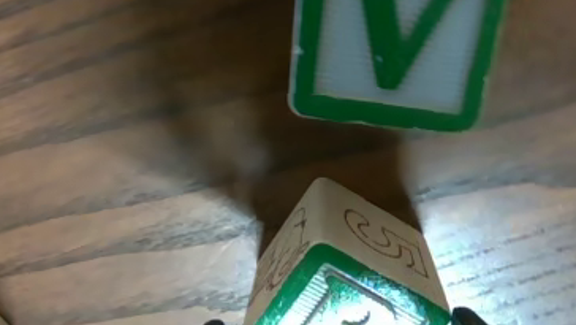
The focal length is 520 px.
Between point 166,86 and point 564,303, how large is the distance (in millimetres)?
108

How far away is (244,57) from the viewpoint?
108mm

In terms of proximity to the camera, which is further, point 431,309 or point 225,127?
point 225,127

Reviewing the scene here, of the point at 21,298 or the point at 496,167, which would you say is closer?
the point at 496,167

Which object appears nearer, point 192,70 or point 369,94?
point 369,94

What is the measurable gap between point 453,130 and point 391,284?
2.9 centimetres

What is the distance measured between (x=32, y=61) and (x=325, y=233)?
0.07 m

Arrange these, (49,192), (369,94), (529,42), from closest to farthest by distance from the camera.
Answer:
(369,94) → (529,42) → (49,192)

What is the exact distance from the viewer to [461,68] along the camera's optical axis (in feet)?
0.25

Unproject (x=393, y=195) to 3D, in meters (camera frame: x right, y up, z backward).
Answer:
(0.024, -0.008, -0.116)

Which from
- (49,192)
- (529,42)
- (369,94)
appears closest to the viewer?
(369,94)

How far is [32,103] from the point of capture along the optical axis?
0.12 metres

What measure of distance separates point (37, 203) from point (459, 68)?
0.10 metres

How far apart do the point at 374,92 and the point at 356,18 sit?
11mm

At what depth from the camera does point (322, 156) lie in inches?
4.50

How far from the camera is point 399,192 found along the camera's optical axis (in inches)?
4.56

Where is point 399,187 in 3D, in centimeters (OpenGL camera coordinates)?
(2.6, -0.6, -11.5)

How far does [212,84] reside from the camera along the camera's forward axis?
111 mm

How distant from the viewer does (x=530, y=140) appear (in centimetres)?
10.9

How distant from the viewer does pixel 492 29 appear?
0.241 feet

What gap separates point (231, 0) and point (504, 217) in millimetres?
77

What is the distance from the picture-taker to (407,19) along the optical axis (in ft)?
0.24

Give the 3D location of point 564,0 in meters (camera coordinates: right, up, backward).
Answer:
(0.055, 0.032, -0.099)
